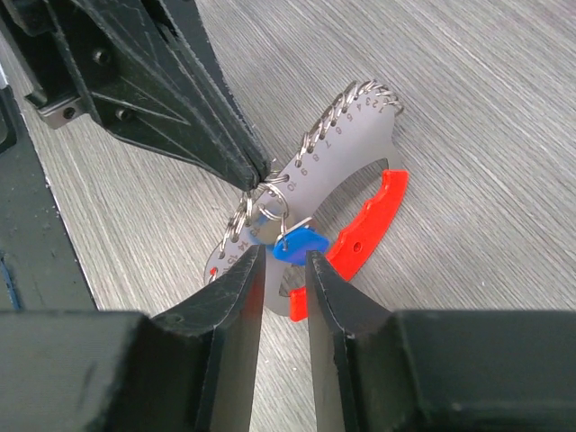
extra depth of the point at 207,240 over the point at 436,403 ... 0.224 metres
depth reading for the point at 130,219 ... 0.273 metres
viewer distance to the point at 471,216 ... 0.220 metres
farther one between the point at 249,162 and the point at 67,145 ... the point at 67,145
measured depth of the point at 426,85 ... 0.249 metres
